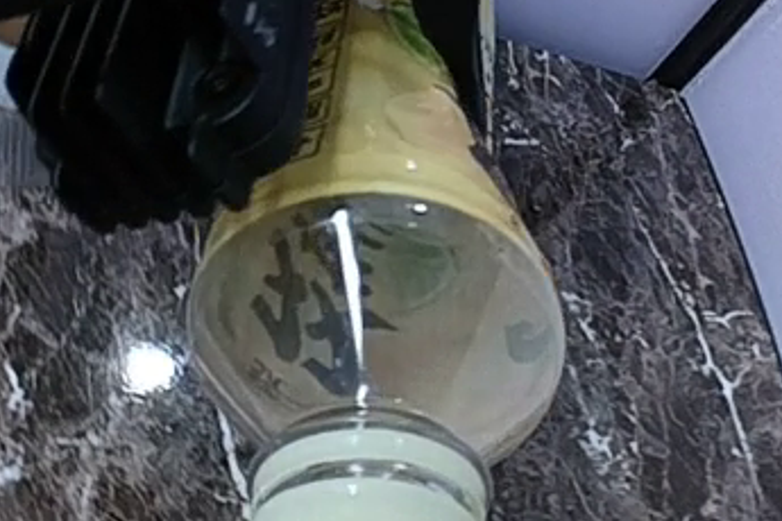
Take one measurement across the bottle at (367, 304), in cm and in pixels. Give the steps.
Physical span ≈ 5.6 cm
Edge pixels: (191, 341), (544, 267)
Span in the image = sqrt((544 - 191)^2 + (341 - 267)^2) = 361 px
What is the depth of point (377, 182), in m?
0.11
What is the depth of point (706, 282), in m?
0.65
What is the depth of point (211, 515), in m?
0.38
